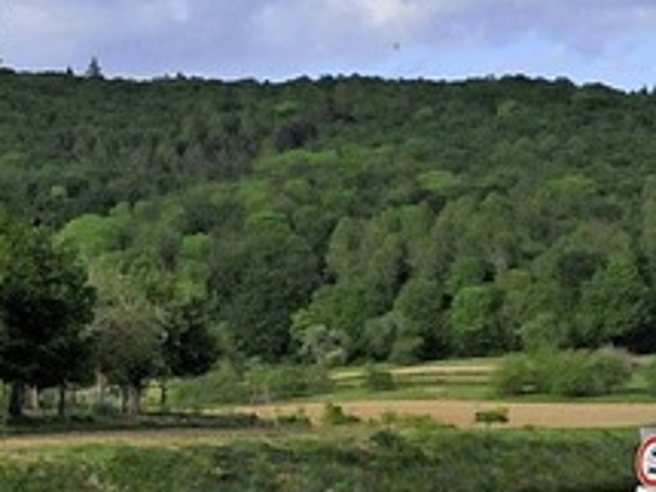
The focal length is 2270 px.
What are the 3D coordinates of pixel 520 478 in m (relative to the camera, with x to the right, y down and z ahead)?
(5.15, 6.24, 61.72)

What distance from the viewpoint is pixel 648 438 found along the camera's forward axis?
109ft

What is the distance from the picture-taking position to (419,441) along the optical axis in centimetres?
6002

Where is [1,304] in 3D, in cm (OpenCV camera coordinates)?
(-1084, 193, 7497)

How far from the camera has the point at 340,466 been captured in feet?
182

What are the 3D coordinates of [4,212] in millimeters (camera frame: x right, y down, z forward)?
(-9202, -959, 64272)

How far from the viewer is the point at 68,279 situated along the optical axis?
78.7m

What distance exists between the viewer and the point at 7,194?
74.0 meters

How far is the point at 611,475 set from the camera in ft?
214

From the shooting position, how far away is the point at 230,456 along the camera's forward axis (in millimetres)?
52539

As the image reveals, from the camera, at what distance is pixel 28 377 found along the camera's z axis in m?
77.5

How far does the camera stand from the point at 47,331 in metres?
77.2
